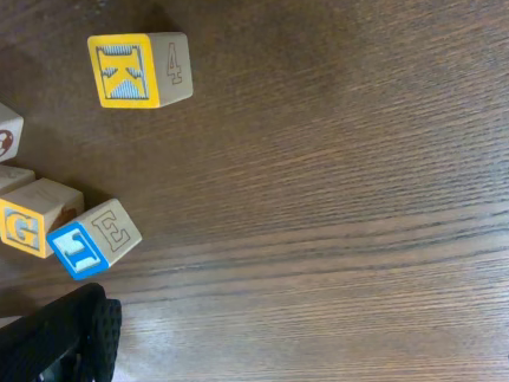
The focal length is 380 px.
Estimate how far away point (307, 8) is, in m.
0.162
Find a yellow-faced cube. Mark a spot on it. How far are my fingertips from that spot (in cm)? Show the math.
Where the fingertips would meet: at (295, 309), depth ≈ 9.5 cm
Yellow-faced cube: at (141, 62), depth ≈ 15.5 cm
Forward = object depth − fingertip depth = 15.5 − 9.5 = 6.0 cm
Right of the fingertips ≈ -6.3 cm
Down from the fingertips ≈ -7.8 cm
Distance = √(forward² + right² + down²) = √(6.0² + (-6.3)² + (-7.8)²) = 11.7 cm
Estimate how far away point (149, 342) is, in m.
0.263
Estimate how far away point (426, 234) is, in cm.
18.6
